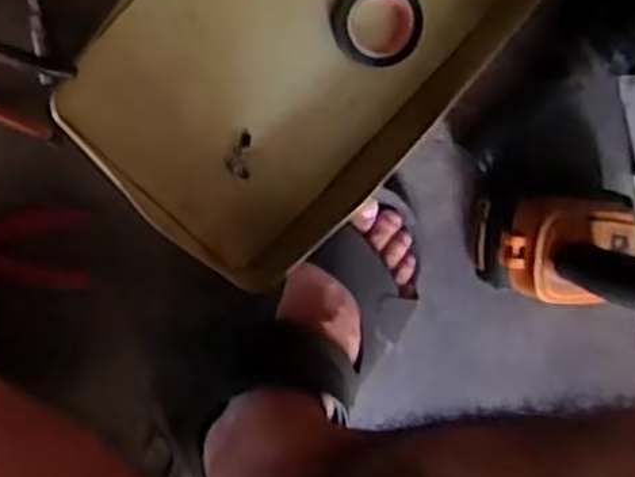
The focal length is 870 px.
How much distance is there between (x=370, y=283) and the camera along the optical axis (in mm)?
658

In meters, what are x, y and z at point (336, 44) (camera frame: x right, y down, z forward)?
(0.012, -0.145, 0.645)

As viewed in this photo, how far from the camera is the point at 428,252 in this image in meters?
0.730

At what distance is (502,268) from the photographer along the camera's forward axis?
2.239 feet

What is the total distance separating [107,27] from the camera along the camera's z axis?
593mm

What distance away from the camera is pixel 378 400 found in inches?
29.62

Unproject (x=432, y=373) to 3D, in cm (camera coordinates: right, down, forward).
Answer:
(9.1, 11.0, 77.9)

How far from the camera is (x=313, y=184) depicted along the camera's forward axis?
0.666 metres

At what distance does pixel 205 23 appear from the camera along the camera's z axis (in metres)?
0.610

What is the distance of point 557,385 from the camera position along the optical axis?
2.576ft

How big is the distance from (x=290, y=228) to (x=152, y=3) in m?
0.198

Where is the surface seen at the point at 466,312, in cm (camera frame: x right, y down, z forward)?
(11.5, 5.7, 75.3)

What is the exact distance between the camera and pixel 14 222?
0.604 metres
